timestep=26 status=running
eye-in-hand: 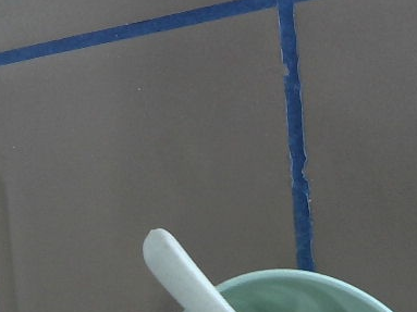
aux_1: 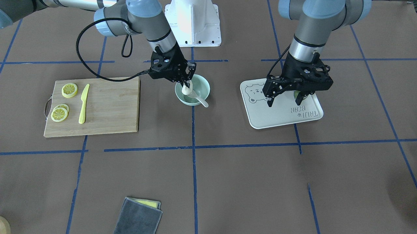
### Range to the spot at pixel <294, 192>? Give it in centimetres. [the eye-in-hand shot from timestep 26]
27.6 centimetres.

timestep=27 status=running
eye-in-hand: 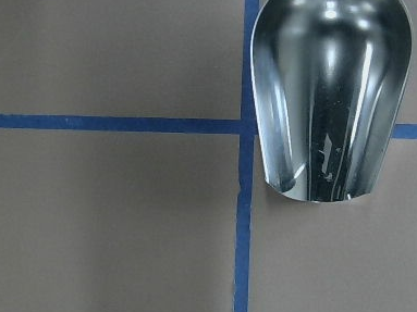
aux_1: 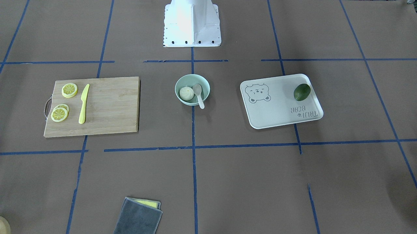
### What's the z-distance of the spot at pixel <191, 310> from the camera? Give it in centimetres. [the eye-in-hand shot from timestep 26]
22.5 centimetres.

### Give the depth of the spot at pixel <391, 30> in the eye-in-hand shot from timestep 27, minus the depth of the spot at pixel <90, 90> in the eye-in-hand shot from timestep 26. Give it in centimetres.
-4.8 centimetres.

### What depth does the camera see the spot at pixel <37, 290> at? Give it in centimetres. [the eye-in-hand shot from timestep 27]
36.5 centimetres.

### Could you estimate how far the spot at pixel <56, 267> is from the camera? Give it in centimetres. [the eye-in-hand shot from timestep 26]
33.2 centimetres.

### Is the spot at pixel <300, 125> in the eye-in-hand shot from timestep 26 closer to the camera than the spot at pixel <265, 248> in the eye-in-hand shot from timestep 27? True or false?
True.

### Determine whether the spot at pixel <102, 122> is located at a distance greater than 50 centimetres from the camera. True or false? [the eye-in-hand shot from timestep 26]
False.

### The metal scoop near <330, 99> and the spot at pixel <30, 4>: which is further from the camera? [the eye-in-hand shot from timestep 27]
The spot at pixel <30, 4>.

